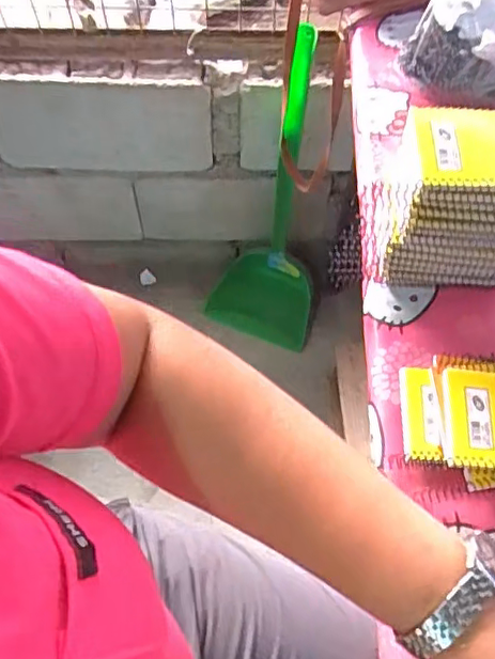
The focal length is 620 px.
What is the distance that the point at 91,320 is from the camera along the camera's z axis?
0.28m

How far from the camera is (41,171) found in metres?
1.18

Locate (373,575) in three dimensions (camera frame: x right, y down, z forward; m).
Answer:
(0.060, 0.117, 0.295)

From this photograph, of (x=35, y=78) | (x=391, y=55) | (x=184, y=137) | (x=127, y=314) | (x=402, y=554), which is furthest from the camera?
(x=184, y=137)

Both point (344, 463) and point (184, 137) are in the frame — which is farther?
point (184, 137)

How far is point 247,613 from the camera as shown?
46.9 cm

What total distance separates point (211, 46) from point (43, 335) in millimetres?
929

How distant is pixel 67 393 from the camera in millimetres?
268

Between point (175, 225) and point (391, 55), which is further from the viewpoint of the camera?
point (175, 225)

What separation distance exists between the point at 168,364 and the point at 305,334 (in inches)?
41.16

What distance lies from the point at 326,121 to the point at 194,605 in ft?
2.76

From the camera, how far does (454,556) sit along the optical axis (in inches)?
11.36

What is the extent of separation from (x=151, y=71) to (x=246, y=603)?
88.1 cm

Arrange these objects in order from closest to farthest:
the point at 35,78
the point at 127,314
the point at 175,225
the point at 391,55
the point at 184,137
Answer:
the point at 127,314 → the point at 391,55 → the point at 35,78 → the point at 184,137 → the point at 175,225

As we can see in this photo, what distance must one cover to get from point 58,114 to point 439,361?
2.679 feet

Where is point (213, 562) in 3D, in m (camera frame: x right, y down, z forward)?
(-0.027, 0.183, 0.487)

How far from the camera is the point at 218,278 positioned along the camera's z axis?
4.565 ft

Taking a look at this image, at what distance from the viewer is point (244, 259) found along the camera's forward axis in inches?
53.50

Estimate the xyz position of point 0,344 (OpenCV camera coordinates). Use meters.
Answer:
(-0.094, 0.006, 0.237)

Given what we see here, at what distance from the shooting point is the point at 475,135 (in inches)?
21.01

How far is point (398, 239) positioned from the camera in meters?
0.55

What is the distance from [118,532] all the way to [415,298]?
1.318 feet

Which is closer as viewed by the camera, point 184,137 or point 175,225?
point 184,137
